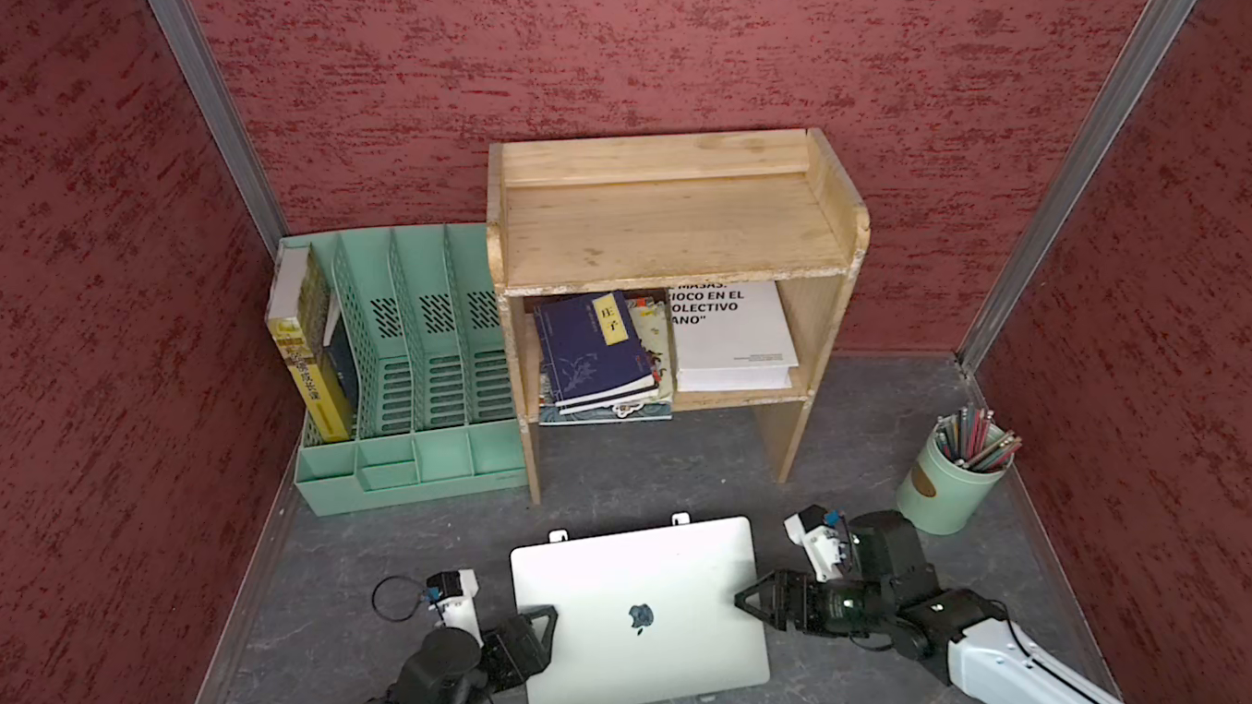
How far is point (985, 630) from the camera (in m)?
0.588
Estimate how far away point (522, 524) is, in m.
1.007
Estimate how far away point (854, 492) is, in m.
1.052
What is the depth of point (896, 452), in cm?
110.6
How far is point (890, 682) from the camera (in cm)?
86.7
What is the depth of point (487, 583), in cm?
94.8
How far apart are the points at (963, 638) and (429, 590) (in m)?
0.532
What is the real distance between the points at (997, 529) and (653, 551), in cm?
55.8
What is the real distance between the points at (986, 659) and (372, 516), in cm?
82.0
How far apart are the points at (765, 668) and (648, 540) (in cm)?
22.5
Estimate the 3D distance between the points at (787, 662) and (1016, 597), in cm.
35.3
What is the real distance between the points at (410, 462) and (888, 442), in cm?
77.0
